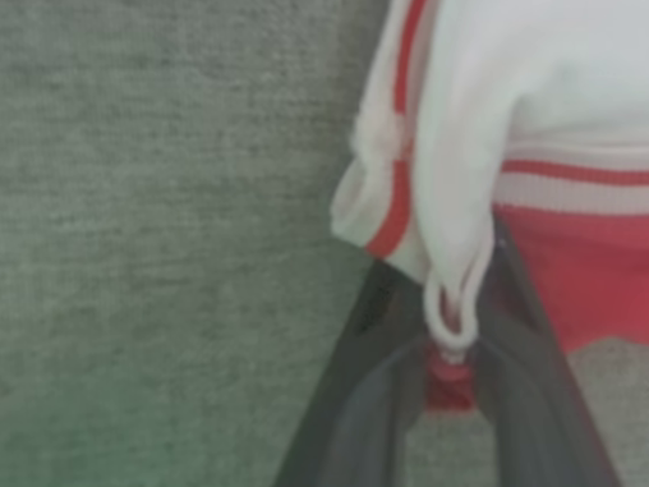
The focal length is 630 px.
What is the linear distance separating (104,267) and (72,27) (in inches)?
1.23

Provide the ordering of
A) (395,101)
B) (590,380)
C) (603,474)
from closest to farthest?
(603,474) < (395,101) < (590,380)

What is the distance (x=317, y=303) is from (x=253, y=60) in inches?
1.39

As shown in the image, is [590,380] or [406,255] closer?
[406,255]

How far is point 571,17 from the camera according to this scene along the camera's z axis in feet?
0.255

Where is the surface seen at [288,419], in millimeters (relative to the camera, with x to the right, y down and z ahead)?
(-5, 26, 100)

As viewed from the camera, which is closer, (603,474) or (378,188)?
(603,474)

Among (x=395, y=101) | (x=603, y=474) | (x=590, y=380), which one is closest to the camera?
(x=603, y=474)

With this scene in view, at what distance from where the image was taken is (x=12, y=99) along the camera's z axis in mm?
88

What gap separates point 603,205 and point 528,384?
1.32 inches

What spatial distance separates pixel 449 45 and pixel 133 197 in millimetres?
46

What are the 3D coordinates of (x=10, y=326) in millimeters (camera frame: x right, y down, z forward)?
(-40, 10, 94)

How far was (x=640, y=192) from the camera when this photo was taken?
0.282ft

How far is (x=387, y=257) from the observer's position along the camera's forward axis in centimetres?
8.5

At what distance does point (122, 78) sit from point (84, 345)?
0.118 ft

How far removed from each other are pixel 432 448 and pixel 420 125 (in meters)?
0.054

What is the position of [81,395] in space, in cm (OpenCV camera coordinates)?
(-3.2, 2.0, 9.7)

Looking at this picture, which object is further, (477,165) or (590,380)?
(590,380)

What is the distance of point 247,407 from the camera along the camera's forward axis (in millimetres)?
99

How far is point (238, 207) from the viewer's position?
9.2cm

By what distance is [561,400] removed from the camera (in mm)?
66

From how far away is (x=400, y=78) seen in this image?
82 mm

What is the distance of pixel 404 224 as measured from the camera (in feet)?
0.272
